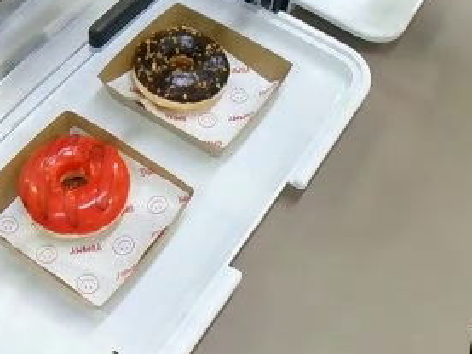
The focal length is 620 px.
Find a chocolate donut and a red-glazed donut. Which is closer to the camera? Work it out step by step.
Chocolate donut: pixel (181, 67), depth ≈ 57.6 cm
Red-glazed donut: pixel (74, 181), depth ≈ 49.7 cm
Comparison: 49.7 < 57.6
Answer: red-glazed donut
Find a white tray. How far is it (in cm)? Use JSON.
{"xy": [40, 339], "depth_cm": 45.0}
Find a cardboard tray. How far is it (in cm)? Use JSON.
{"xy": [253, 53], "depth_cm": 61.0}
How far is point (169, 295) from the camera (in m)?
0.484
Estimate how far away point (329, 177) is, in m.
0.574
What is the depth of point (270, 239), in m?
0.531
